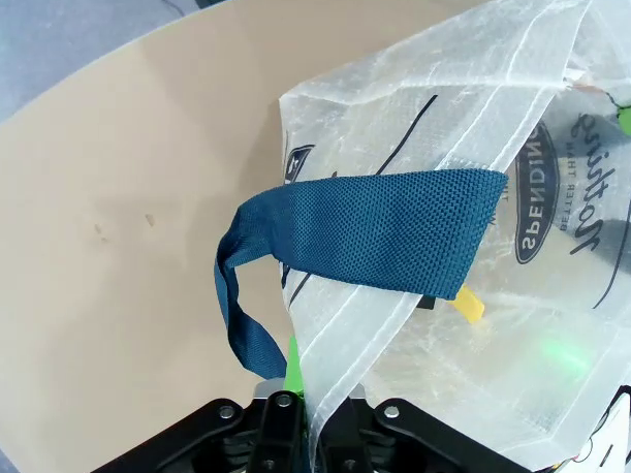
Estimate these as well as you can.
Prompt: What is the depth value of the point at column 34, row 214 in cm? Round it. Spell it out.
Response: thirty-two centimetres

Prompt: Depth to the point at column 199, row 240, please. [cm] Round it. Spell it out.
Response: thirty-eight centimetres

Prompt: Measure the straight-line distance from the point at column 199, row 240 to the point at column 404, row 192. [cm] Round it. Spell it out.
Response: thirty-one centimetres

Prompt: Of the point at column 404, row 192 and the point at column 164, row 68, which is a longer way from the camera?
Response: the point at column 164, row 68

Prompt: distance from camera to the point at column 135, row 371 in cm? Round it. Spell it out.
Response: thirty-six centimetres

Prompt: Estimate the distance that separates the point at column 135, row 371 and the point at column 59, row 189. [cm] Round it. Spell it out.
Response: twenty-one centimetres

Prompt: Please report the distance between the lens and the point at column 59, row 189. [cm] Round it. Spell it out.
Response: thirty-three centimetres

